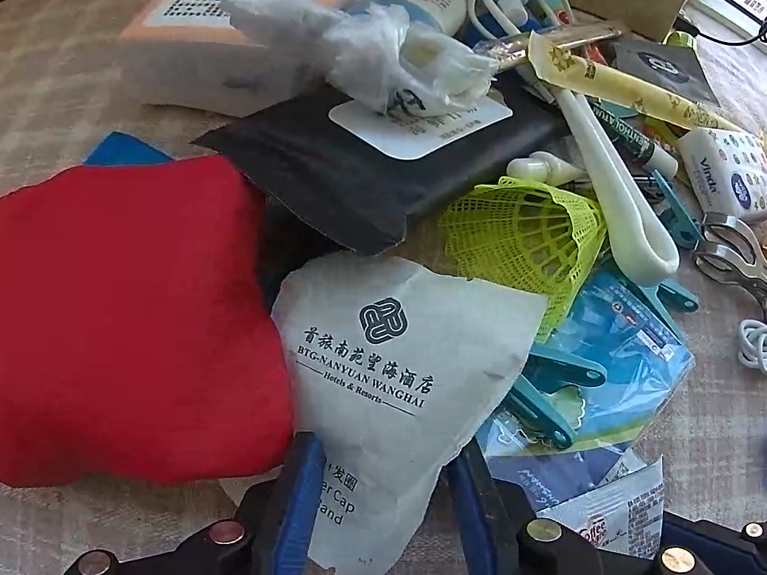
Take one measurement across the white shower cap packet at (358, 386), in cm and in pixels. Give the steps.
Real size ≈ 5.4 cm
Endpoints: (281, 336), (457, 452)
Size in the image = √((457 − 281)² + (452 − 336)²) = 211 px
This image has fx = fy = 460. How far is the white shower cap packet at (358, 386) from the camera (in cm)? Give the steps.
Distance from the camera = focal length × real size / size in the image = 460 × 5.4 / 211 = 11.8 cm
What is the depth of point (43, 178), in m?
0.150
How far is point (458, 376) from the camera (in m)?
0.106
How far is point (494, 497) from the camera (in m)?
0.091
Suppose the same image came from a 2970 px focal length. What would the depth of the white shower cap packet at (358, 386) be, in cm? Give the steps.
Distance from the camera = focal length × real size / size in the image = 2970 × 5.4 / 211 = 76.0 cm
